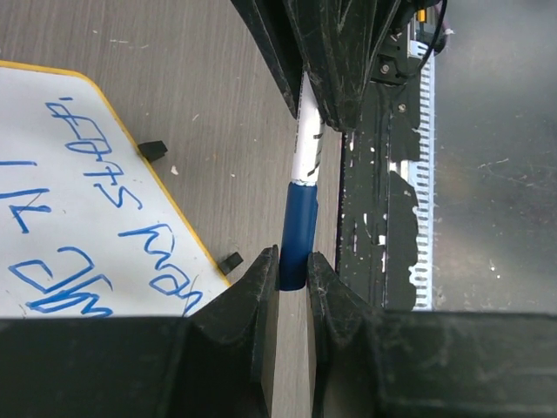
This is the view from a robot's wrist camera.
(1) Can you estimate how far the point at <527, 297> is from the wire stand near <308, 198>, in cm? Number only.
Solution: not in frame
(2) For this image, is the camera closer to the point at <248, 376> or not, when compared with the blue cap near <298, 228>?
Solution: yep
